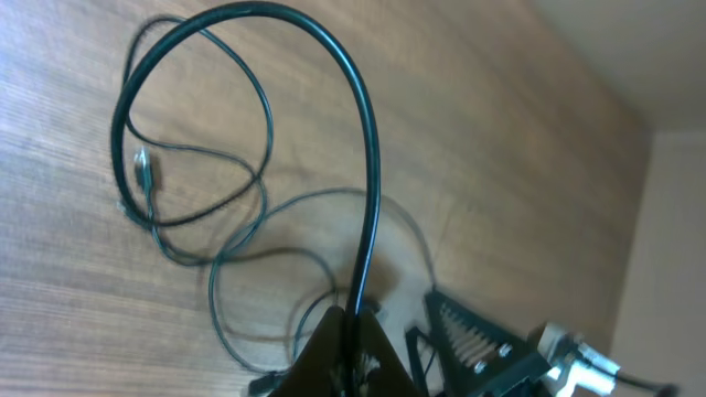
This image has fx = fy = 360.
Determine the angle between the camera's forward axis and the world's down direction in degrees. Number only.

30

